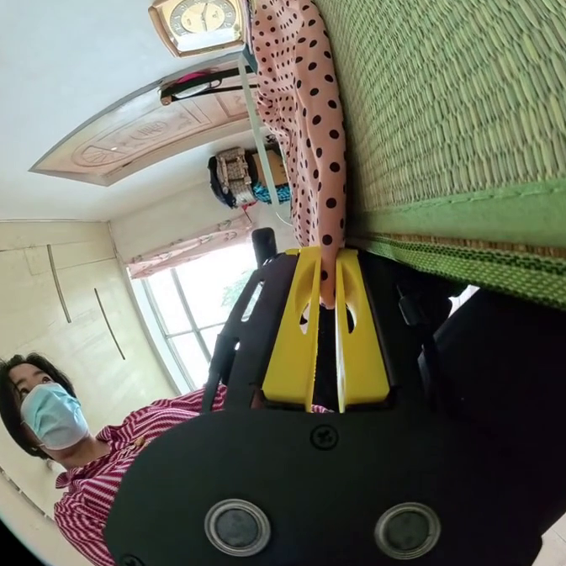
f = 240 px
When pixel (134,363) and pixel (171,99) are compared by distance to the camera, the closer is pixel (171,99).
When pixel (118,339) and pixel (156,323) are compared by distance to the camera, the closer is pixel (118,339).
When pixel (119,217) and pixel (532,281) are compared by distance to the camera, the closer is pixel (532,281).
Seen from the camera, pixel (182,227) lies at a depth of three hundred three centimetres.
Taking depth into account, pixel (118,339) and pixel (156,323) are eighty-three centimetres apart.
